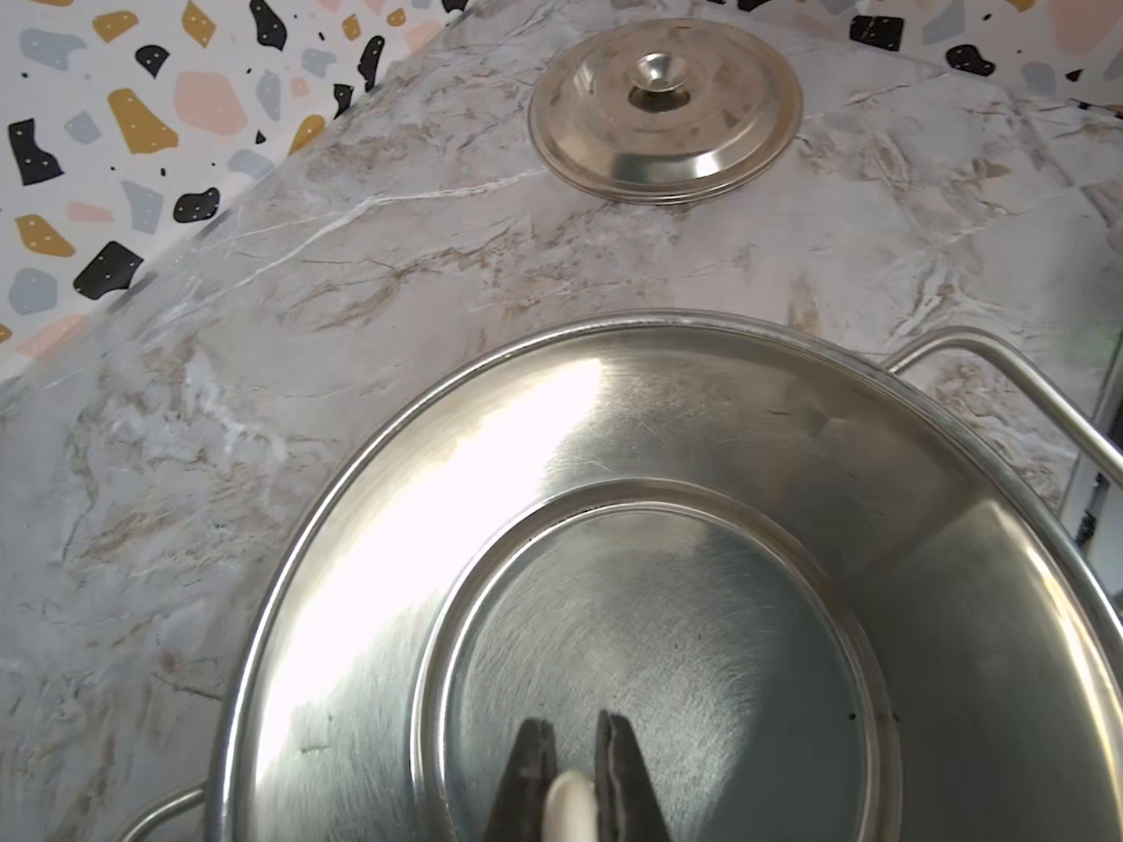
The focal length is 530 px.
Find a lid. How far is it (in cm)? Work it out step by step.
Position in the image: (668, 108)
Edge pixels: (529, 111), (801, 111)
Span in the image = 801 - 529 = 272 px
Actual span ≈ 26.0 cm
Depth = focal length * actual span / span in the image = 530 * 26.0 / 272 = 50.7 cm
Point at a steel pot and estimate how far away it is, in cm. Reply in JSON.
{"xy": [673, 520], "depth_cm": 33.8}
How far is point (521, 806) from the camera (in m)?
0.073
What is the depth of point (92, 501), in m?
0.386
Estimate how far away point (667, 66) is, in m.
0.502
